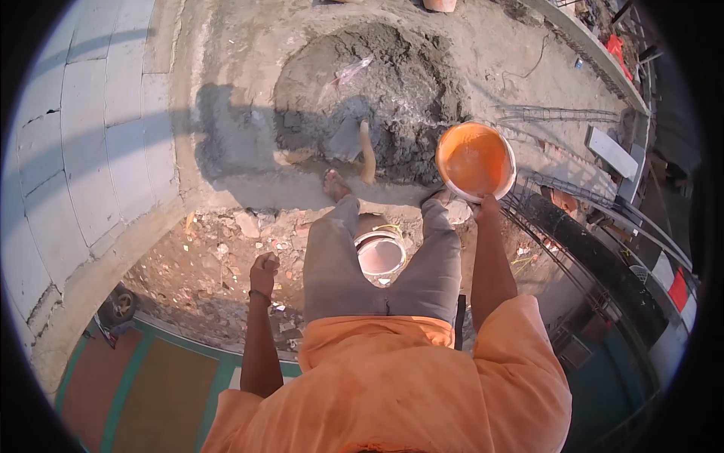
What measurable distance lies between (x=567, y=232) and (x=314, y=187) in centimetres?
148.8

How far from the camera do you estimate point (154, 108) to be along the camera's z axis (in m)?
0.58

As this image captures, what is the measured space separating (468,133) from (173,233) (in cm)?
191.9

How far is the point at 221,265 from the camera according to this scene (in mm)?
1523

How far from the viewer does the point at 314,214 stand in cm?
128.5

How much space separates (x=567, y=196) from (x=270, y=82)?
6.757 feet

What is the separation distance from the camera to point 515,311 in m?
0.25

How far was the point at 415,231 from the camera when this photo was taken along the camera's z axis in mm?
1385

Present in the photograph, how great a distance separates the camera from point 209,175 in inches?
41.94

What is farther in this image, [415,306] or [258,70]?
[258,70]

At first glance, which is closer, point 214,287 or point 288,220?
point 288,220

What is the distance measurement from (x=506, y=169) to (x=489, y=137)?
12.6cm

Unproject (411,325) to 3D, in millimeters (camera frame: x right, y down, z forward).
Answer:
(124, 223, 456)

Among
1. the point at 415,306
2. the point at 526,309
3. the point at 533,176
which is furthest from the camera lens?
the point at 533,176

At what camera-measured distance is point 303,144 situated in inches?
46.29

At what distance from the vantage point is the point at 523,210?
1.09m

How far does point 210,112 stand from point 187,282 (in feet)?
4.78

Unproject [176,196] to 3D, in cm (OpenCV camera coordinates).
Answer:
(-85.4, -12.1, 86.9)

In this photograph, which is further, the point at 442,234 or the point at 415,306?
the point at 442,234

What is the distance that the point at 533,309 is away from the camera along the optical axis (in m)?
0.24

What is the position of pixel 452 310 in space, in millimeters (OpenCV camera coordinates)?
(244, 219, 507)

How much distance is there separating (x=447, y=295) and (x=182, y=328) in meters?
2.78

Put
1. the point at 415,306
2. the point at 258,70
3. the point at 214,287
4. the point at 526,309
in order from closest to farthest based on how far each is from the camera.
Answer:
the point at 526,309, the point at 415,306, the point at 258,70, the point at 214,287
